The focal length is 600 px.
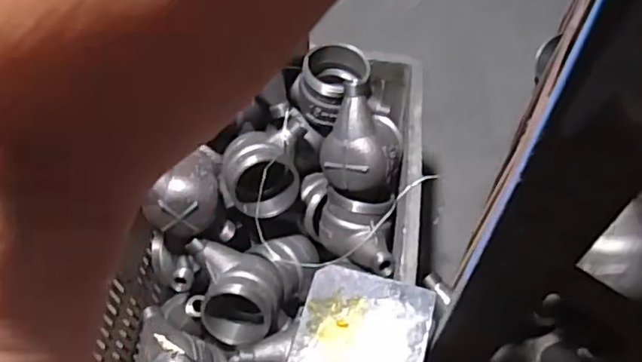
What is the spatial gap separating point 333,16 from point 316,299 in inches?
32.02

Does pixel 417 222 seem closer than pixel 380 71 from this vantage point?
Yes

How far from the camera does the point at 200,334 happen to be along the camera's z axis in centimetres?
69.2

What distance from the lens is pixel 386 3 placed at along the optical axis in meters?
1.176

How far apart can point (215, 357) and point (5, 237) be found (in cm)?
61.3

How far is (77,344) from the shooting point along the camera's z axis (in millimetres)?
109

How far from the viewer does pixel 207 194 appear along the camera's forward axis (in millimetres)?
644

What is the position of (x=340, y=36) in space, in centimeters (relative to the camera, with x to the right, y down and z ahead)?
(4.1, -30.5, 125.8)

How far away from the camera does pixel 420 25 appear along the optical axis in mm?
1166

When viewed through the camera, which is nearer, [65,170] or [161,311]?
[65,170]

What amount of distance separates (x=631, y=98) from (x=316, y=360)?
400 mm

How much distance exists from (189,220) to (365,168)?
0.651 ft

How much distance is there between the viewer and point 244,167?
2.155 feet

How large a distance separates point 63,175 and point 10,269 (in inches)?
0.76

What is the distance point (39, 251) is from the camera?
0.098 m

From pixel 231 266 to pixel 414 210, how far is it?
0.714ft

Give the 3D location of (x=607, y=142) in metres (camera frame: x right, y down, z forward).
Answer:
(0.121, -0.016, 0.250)

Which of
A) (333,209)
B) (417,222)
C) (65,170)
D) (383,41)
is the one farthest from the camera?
(383,41)

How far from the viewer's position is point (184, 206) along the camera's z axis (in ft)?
2.075

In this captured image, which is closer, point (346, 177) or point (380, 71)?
point (346, 177)

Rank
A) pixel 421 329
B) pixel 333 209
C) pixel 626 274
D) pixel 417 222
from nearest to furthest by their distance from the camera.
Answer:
pixel 626 274, pixel 421 329, pixel 417 222, pixel 333 209

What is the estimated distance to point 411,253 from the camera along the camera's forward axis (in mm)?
602

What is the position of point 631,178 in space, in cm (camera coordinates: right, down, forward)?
(13.7, -0.1, 26.2)
